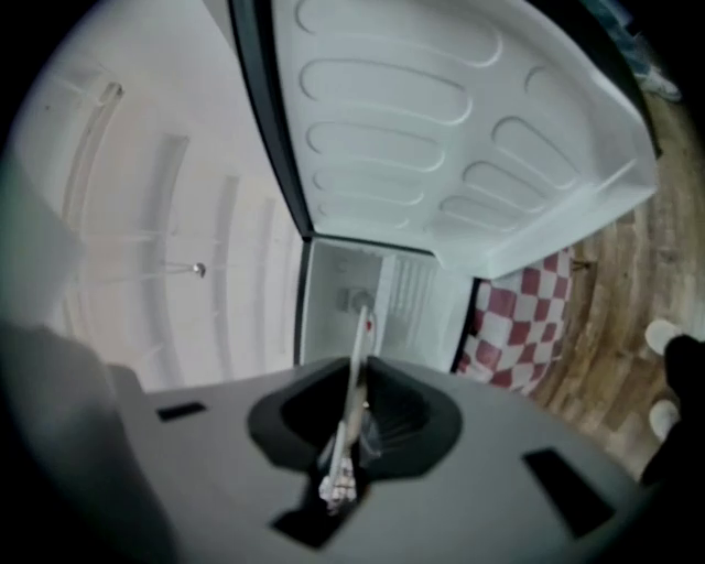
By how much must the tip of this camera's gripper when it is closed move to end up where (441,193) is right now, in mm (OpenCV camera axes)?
(118, -162, 82)

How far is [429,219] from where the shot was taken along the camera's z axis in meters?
0.24

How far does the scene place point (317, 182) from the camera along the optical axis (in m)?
0.20

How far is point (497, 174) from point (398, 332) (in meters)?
0.58

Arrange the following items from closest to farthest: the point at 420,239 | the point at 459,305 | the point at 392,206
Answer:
the point at 392,206
the point at 420,239
the point at 459,305

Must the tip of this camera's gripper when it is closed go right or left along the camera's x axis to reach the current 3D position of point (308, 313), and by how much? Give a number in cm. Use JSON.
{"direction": "left", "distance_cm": 10.9}

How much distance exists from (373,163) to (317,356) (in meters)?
0.53

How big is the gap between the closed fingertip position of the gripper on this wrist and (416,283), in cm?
54.5

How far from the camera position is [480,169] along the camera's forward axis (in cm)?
13.8

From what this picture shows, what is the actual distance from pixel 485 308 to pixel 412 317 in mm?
278

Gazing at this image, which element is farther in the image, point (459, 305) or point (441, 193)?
point (459, 305)

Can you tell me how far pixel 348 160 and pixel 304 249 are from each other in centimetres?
24.3

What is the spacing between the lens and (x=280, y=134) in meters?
0.13

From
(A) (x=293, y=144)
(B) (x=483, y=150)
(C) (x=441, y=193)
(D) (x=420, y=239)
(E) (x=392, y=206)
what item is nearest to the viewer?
(B) (x=483, y=150)

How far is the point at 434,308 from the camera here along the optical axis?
0.54m

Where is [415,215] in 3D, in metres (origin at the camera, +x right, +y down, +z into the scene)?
(0.094, -0.097, 0.242)

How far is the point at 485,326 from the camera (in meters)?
0.36

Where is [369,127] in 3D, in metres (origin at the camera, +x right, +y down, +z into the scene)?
(0.013, -0.141, 0.124)

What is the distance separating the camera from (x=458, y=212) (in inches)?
8.41

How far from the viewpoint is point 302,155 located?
162 millimetres

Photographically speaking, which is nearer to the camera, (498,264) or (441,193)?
(441,193)

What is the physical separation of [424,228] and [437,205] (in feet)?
0.20

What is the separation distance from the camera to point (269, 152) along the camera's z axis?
0.486ft

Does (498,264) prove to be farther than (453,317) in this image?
No

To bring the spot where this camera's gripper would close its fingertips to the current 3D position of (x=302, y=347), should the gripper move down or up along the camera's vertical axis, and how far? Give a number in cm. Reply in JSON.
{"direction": "down", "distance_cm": 12.5}

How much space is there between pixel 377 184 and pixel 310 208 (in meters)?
0.12

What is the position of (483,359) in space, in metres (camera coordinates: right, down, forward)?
(0.330, 0.214, 0.343)
